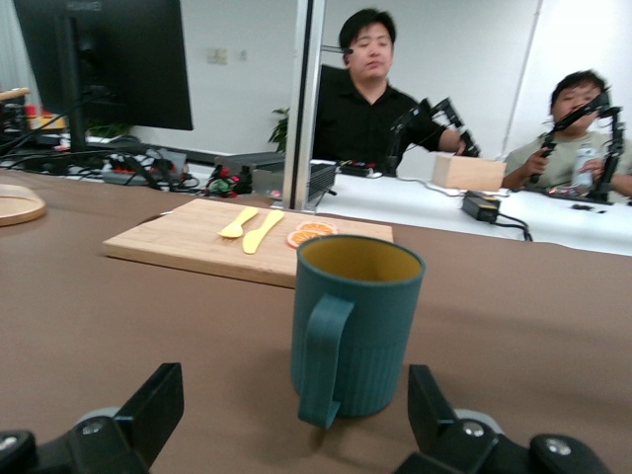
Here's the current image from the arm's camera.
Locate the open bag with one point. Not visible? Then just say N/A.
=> N/A
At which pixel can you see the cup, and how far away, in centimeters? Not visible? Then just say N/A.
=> (x=359, y=326), 21.2 cm
